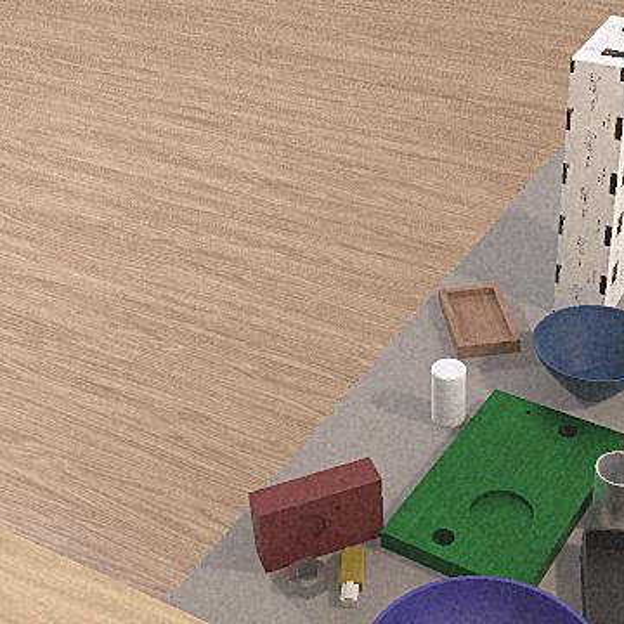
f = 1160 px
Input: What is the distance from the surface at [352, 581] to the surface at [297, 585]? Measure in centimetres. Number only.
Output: 4
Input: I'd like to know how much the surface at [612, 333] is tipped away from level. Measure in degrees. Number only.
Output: 57
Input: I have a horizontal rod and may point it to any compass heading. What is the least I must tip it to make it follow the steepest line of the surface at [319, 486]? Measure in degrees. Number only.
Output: 1
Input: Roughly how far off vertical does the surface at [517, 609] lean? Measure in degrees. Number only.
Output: 25
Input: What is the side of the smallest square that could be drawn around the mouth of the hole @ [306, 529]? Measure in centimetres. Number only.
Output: 3
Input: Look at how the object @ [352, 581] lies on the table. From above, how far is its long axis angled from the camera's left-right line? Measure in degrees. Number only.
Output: 84
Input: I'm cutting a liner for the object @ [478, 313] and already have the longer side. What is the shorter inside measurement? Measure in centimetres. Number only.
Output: 5
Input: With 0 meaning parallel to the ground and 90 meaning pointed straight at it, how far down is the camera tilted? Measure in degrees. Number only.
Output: 36
